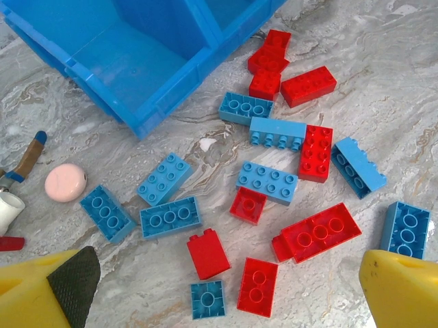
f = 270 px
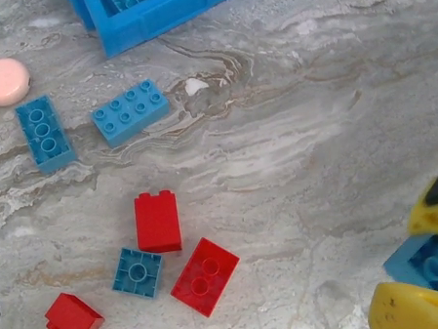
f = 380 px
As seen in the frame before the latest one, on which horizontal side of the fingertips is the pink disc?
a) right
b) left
b
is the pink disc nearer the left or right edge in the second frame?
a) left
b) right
a
